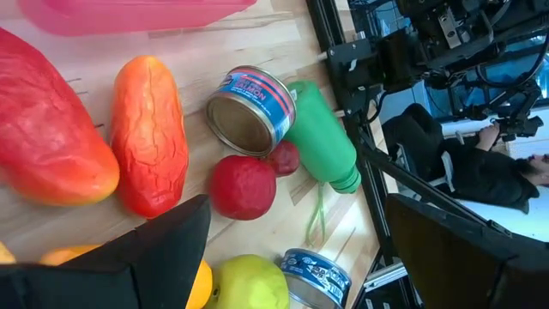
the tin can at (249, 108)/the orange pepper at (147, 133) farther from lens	the tin can
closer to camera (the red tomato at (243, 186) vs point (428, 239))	point (428, 239)
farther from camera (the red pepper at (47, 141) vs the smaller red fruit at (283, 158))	the smaller red fruit
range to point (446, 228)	74 mm
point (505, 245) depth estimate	66 mm
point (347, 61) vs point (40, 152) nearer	point (40, 152)
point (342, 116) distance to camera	508 mm
